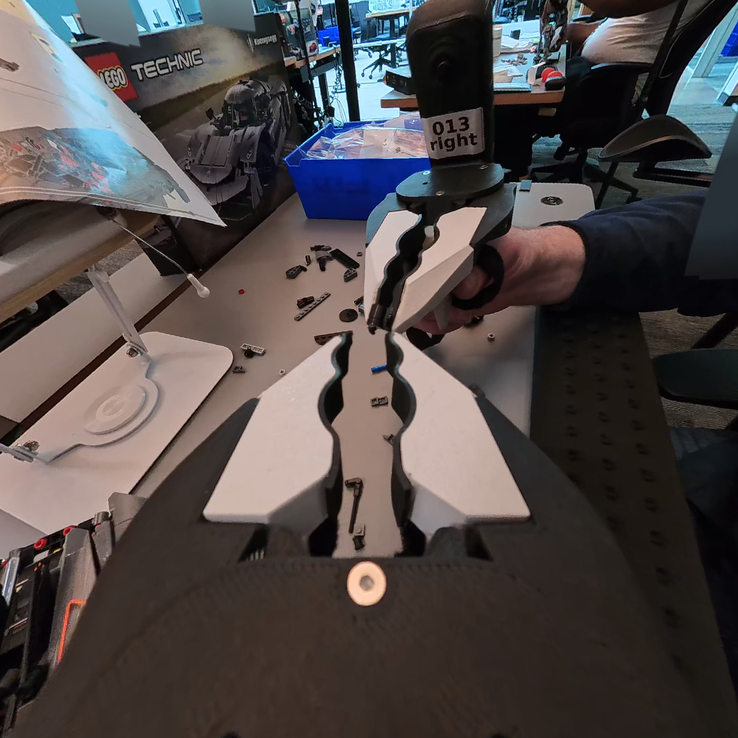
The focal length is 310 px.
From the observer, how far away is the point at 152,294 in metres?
0.49

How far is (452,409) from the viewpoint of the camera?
8.9 cm

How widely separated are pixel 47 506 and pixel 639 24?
228.3 cm

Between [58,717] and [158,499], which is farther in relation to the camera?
[158,499]

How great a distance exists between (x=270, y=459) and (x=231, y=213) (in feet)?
1.95

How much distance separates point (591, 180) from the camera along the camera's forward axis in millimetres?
1982

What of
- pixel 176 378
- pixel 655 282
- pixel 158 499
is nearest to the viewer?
pixel 158 499

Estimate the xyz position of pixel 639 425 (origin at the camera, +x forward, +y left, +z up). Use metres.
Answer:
(0.248, -0.217, -0.045)

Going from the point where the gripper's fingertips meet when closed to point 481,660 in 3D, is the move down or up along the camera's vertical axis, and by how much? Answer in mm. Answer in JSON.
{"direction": "down", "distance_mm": 55}

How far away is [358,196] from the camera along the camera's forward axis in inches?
20.95

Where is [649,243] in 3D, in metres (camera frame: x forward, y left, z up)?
(0.281, -0.254, 0.114)

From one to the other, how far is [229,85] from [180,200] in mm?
336

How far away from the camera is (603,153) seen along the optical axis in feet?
1.50

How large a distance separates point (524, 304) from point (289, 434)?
0.937ft

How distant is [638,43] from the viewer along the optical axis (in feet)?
4.22

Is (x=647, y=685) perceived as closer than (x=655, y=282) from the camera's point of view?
Yes

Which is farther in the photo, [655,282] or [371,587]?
[655,282]

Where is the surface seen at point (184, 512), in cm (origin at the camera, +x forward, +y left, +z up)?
(6.4, 3.8, -2.9)

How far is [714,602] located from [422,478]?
1.256 feet

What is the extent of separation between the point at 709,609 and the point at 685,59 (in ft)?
7.13

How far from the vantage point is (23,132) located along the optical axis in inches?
8.07

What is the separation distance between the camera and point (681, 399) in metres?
0.38

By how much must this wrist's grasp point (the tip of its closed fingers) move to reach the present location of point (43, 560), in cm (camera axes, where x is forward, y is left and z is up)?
(3.5, 19.6, -13.1)

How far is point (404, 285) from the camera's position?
155 millimetres

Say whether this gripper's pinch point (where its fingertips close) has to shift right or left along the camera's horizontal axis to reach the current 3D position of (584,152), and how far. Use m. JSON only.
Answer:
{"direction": "right", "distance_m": 1.241}

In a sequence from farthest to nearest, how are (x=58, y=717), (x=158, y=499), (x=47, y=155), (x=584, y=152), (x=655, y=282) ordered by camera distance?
(x=584, y=152) > (x=655, y=282) > (x=47, y=155) > (x=158, y=499) > (x=58, y=717)

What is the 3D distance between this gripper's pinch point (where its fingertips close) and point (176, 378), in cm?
30.7
